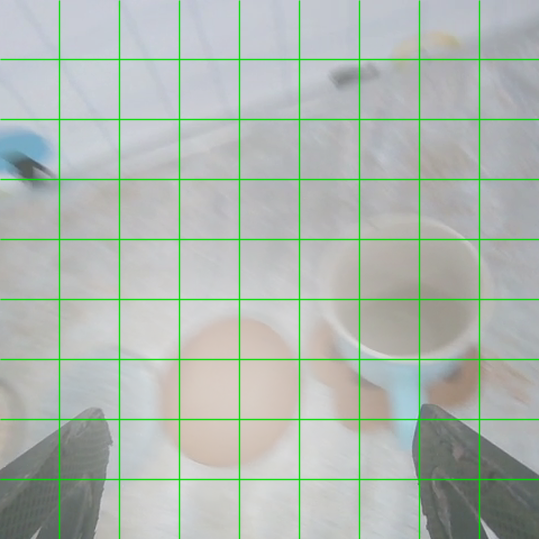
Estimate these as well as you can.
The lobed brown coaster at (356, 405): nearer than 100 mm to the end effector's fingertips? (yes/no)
No.
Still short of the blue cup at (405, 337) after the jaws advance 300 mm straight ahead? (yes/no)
No.
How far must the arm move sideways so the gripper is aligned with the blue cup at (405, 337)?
Right: 105 mm.
